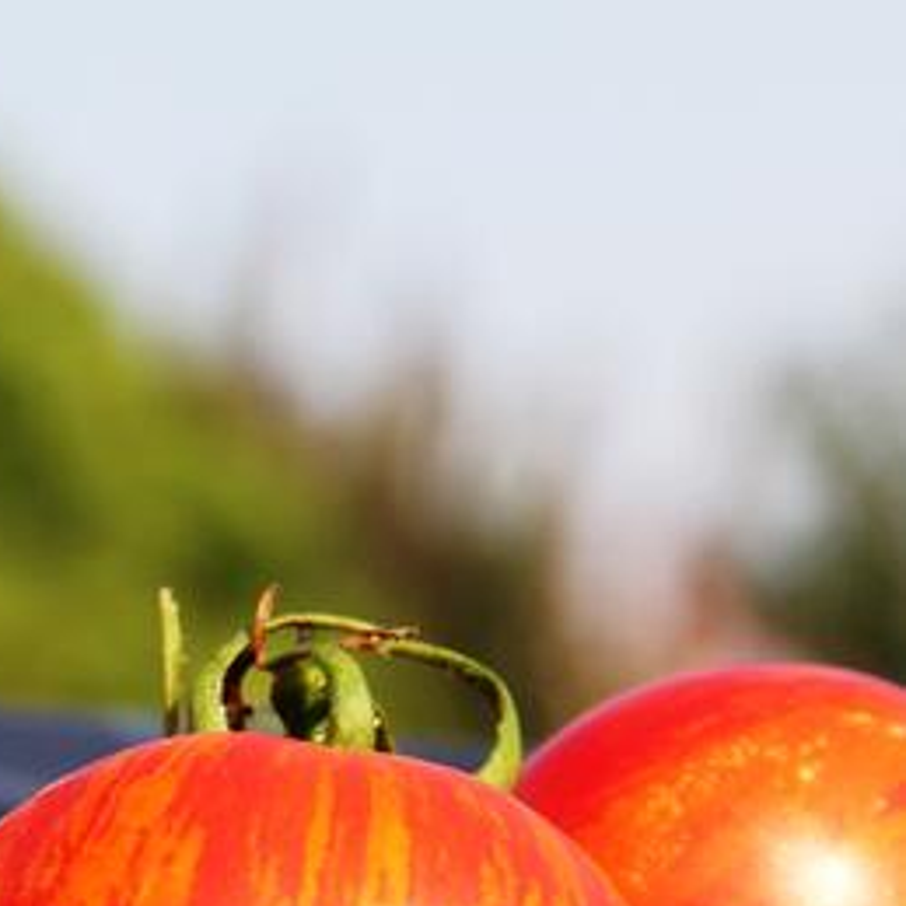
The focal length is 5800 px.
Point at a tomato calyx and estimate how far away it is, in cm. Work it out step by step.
Pixel: (320, 680)
Endpoints: (166, 655), (515, 711)
Apparent span = √((515 - 166)² + (711 - 655)²) = 353 px
True span ≈ 2.6 cm
Distance from the camera = focal length × true span / apparent span = 5800 × 2.6 / 353 = 42.7 cm
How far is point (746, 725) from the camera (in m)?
0.458
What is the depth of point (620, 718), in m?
0.464
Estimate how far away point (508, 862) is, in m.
0.409
